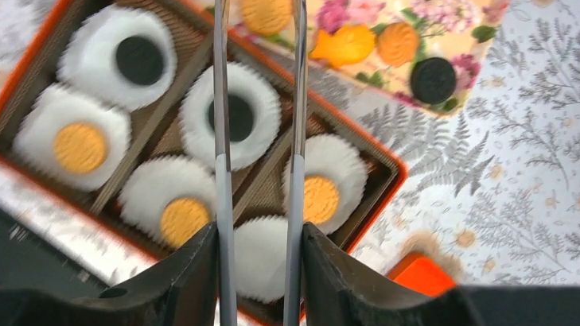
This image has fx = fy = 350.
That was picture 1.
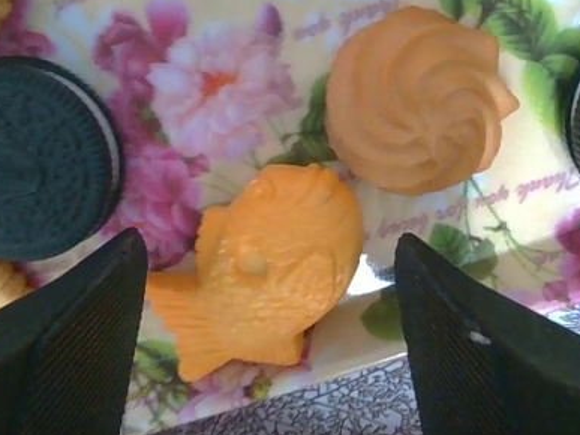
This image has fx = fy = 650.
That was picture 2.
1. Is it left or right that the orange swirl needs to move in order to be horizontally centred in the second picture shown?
left
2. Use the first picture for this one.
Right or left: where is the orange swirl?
right
